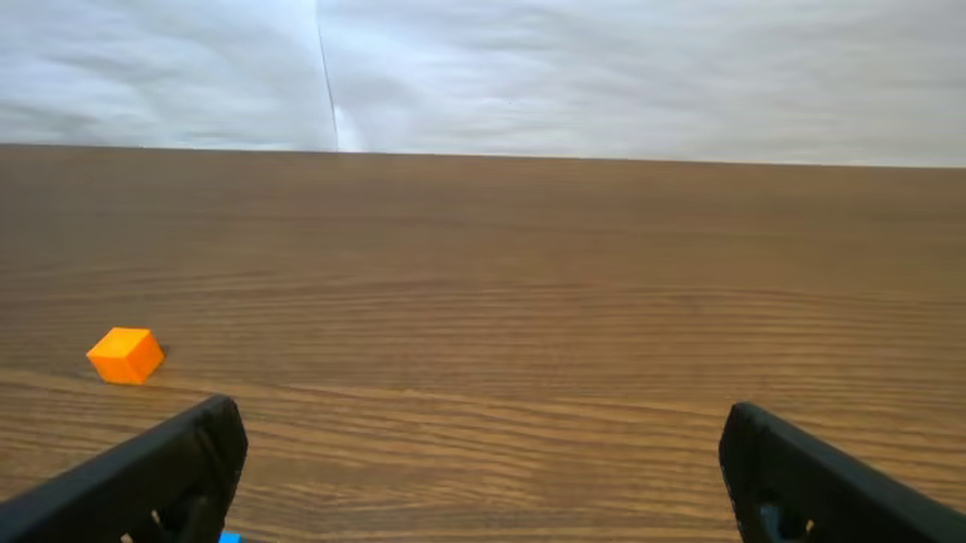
1. Judging by the image, how wide do you think the orange cube at [126, 353] is?
4.2 cm, roughly.
